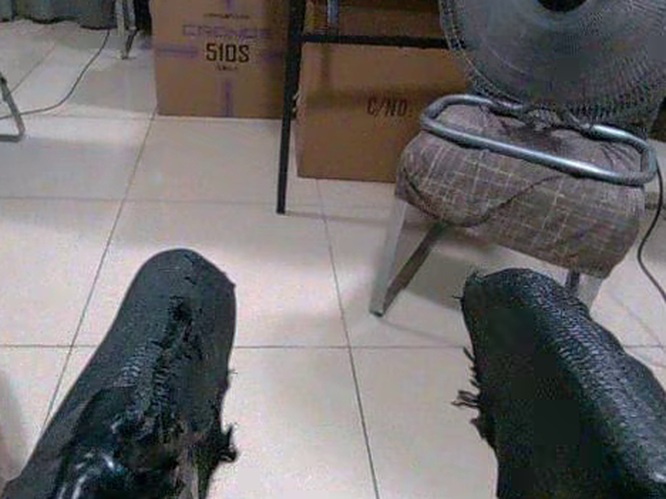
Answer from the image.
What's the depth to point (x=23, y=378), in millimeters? 1039
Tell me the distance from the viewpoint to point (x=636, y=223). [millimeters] 906
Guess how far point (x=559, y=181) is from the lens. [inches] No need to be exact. 37
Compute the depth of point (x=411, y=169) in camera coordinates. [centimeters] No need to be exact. 101
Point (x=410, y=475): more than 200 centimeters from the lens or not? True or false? False.
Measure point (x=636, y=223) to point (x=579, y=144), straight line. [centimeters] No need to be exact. 23
